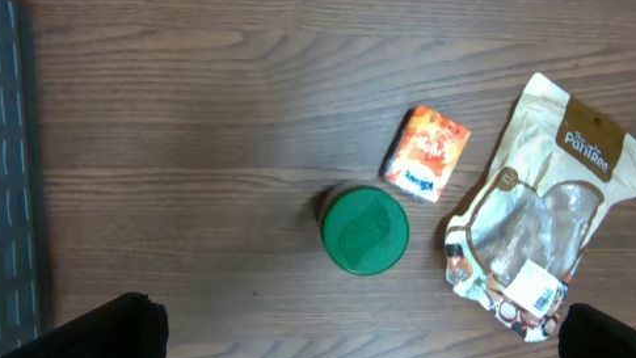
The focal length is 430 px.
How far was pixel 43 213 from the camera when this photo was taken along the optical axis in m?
0.394

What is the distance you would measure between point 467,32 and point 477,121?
0.086 meters

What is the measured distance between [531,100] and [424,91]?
0.106 metres

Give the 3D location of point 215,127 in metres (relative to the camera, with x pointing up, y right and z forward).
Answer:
(0.046, -0.091, 0.392)

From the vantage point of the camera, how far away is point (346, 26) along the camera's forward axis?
389 mm

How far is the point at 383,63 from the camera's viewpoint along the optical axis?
0.391m

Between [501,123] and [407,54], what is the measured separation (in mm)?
114

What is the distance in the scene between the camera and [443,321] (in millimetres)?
410

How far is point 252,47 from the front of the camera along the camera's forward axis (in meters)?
0.388

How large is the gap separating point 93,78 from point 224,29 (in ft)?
0.395

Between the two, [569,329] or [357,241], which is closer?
[569,329]

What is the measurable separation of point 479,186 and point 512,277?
89 mm

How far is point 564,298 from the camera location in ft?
1.351

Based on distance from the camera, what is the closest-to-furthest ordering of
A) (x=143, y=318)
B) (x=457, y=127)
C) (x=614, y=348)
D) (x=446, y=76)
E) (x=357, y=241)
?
1. (x=614, y=348)
2. (x=143, y=318)
3. (x=357, y=241)
4. (x=457, y=127)
5. (x=446, y=76)

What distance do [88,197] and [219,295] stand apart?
0.472 ft

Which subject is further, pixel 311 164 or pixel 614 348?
pixel 311 164

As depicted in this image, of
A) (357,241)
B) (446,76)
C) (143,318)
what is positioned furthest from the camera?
(446,76)

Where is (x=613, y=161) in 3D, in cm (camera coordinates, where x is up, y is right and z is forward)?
(1.6, 28.4, 38.1)

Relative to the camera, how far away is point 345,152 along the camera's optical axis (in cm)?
39.6

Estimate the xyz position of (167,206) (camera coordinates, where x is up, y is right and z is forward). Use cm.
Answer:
(-2.4, -13.3, 39.6)

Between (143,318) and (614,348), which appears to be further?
(143,318)

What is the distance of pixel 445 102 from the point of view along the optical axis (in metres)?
0.395

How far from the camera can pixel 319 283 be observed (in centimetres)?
40.4
